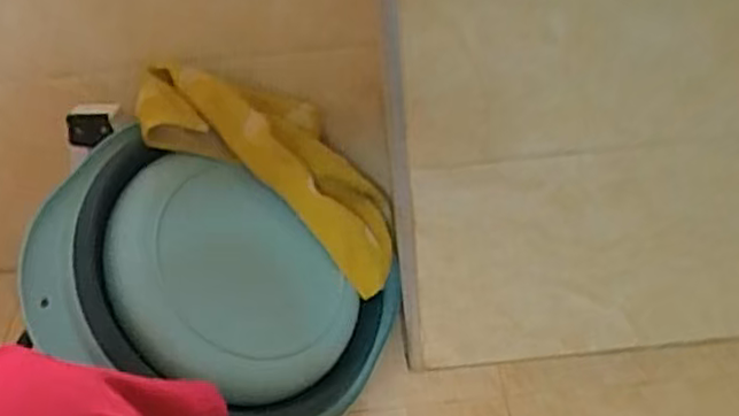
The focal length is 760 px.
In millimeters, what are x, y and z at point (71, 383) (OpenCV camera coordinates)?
(-120, 70, 308)

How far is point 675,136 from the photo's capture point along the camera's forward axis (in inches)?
26.73

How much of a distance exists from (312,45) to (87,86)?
25.3 centimetres

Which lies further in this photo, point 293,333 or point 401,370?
point 401,370

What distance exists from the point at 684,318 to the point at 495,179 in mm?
300

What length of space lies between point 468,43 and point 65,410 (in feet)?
1.389

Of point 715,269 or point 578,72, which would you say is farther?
point 715,269

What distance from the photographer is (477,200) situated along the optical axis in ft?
2.341

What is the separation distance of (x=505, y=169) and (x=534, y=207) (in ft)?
0.201

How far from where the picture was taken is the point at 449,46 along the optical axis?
61.1 centimetres

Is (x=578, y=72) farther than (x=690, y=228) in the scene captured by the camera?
No

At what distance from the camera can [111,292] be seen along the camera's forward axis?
770mm

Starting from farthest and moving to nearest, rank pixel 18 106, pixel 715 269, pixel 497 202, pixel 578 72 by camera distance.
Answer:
1. pixel 18 106
2. pixel 715 269
3. pixel 497 202
4. pixel 578 72

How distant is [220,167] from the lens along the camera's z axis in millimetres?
792

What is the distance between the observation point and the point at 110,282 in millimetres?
774

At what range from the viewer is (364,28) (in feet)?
2.809

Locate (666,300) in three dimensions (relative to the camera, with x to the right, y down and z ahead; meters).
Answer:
(0.315, 0.098, 0.813)

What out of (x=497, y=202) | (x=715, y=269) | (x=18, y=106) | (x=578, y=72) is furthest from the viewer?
(x=18, y=106)

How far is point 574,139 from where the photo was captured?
0.670m

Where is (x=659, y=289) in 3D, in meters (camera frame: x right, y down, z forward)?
(0.305, 0.085, 0.803)

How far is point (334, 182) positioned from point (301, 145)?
57 millimetres

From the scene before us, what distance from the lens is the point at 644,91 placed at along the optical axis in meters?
0.643

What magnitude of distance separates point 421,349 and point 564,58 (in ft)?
1.225
